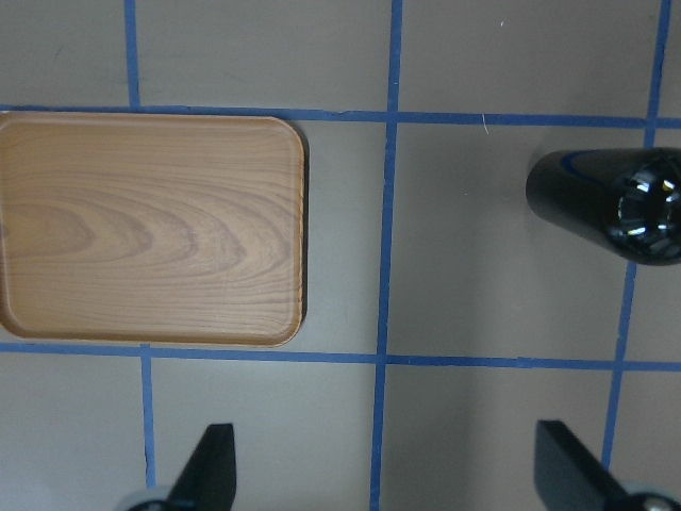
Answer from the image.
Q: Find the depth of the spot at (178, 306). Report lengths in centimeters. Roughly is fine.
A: 50 cm
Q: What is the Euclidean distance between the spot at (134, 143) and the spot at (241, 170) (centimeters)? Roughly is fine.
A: 10 cm
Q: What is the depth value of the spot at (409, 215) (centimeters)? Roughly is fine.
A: 48 cm
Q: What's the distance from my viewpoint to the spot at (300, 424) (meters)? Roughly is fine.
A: 0.52 m
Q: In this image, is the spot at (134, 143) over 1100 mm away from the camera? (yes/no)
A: no
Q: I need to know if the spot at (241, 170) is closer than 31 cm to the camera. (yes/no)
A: no
